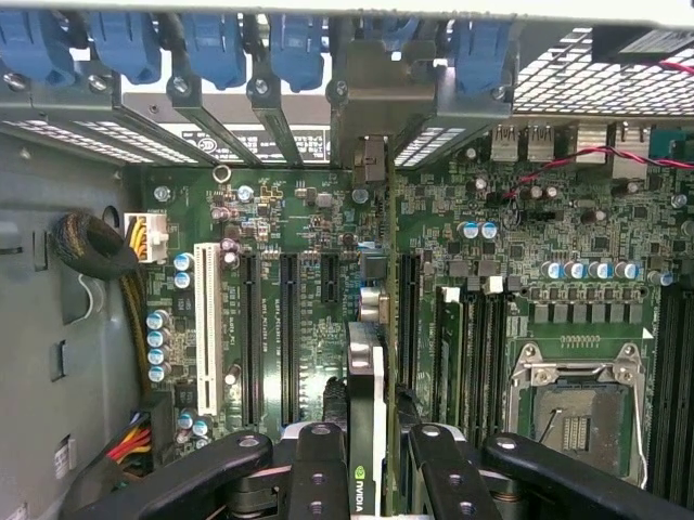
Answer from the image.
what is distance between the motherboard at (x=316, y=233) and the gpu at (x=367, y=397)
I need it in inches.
4.3 in
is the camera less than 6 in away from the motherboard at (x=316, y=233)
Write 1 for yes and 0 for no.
0
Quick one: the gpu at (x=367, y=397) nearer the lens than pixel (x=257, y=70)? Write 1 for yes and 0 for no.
0
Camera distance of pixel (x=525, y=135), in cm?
20.7 cm
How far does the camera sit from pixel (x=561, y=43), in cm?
11.5 cm
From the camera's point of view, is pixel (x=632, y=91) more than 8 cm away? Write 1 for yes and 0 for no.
1
